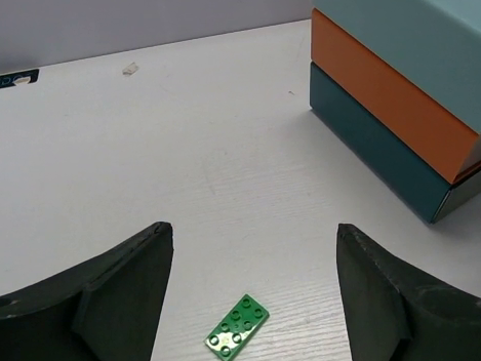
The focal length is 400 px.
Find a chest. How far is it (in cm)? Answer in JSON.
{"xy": [409, 70], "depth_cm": 35.6}
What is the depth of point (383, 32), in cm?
36.2
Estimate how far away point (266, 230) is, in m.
0.469
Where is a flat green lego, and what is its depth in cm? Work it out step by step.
Location: (236, 327)
Edge pixels: (215, 354), (259, 302)
Size in pixels = √((259 - 215)² + (354 - 302)²) = 68 px
Physical size ≈ 6.5 cm
Distance = focal length × physical size / size in pixels = 400 × 6.5 / 68 = 38.2 cm
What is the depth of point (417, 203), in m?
0.453
